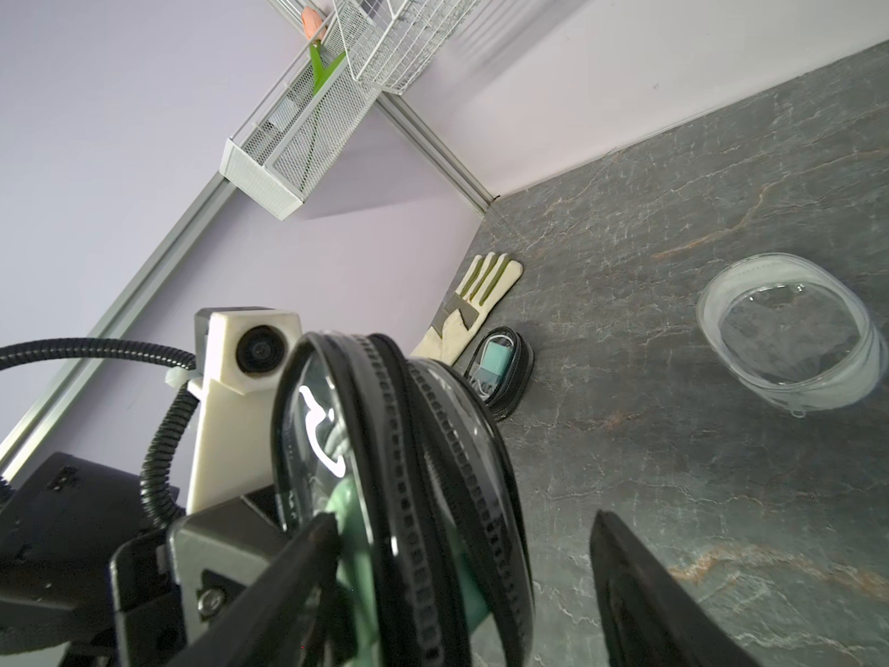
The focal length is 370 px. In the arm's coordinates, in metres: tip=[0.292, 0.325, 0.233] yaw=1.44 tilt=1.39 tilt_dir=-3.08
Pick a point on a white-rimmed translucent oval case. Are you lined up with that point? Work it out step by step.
White-rimmed translucent oval case: pixel (827, 393)
Where the gripper would land if it went straight down: (769, 665)
Gap right in the picture ≈ 0.095 m
Gap up in the picture ≈ 0.100 m
Picture right, in the arm's axes = (cos(yaw), sin(yaw)) = (cos(1.44), sin(1.44)) = (0.130, 0.991)
Picture up, in the arm's axes = (-sin(yaw), cos(yaw)) = (-0.991, 0.130)
Move = gap right · picture right + gap up · picture up = 0.095 · (0.130, 0.991) + 0.100 · (-0.991, 0.130) = (-0.087, 0.107) m
Goal = tip + move = (0.292, 0.325) + (-0.087, 0.107) = (0.205, 0.432) m
Distance to move = √((-0.087)² + 0.107²) = 0.138 m
Lined up (within 0.02 m)? 0.138 ≥ 0.02, so no
